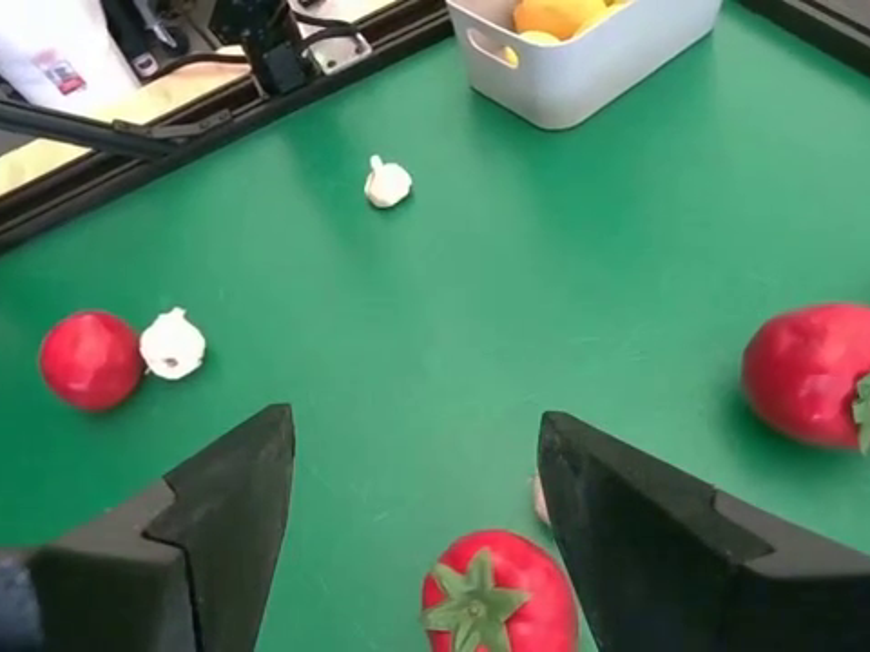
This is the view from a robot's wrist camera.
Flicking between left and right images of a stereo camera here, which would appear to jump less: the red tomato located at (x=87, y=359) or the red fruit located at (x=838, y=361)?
the red tomato

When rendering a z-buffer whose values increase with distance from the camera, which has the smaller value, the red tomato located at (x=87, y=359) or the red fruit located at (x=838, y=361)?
the red fruit

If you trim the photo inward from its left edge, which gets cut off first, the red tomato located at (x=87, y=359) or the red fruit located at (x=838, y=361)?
the red tomato

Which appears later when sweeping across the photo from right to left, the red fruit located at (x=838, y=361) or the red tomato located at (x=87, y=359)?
the red tomato

